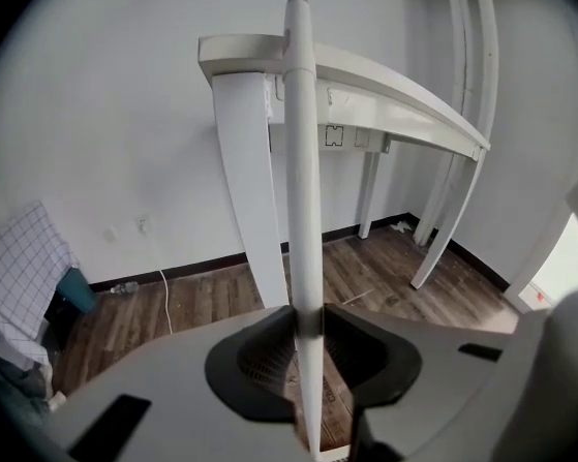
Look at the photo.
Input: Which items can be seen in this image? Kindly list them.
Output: A white piece of furniture with legs, a long white pole, black gripper fingers, a white cable, checked fabric and a dark teal container are visible.
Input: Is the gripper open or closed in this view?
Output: Closed around a white pole.
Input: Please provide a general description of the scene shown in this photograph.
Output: The photograph shows the corner of a room with pale walls, dark baseboards and a brown wood-look floor. A white frame-like piece of furniture with several legs stands on the floor, and a long white pole runs vertically through the foreground between two black gripper fingers. Checked fabric and a dark teal container are visible at the left side.
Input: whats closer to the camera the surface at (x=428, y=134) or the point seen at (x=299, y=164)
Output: point seen at (x=299, y=164)
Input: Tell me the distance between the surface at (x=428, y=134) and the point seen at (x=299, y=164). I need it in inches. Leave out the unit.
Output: 10.6
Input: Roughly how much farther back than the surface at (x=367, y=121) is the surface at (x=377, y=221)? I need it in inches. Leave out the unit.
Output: 37.3
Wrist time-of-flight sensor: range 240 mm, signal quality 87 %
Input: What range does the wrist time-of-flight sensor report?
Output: 240 mm
